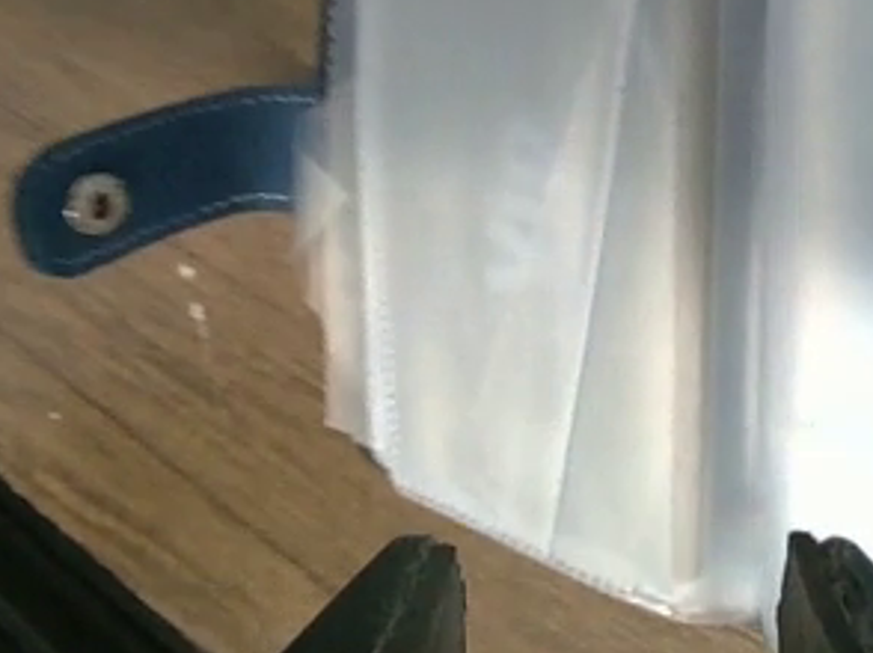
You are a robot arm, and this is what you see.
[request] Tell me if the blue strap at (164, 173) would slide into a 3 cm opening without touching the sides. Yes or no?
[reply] yes
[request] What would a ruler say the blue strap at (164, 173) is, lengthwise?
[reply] Looks like 4.4 cm.
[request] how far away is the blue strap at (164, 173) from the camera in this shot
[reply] Around 17.8 cm.
